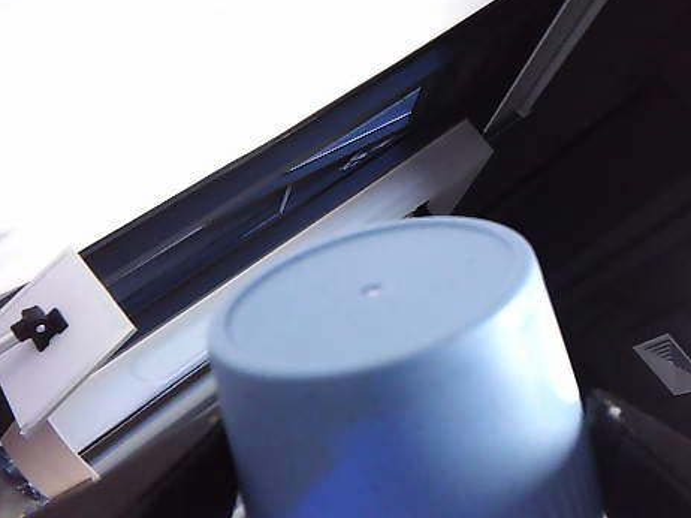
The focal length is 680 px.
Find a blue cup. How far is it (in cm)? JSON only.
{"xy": [392, 367], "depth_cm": 9.1}
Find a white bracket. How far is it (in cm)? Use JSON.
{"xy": [60, 336], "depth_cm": 104.6}
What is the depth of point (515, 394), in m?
0.098
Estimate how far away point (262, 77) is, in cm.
144.7
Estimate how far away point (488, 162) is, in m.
3.807
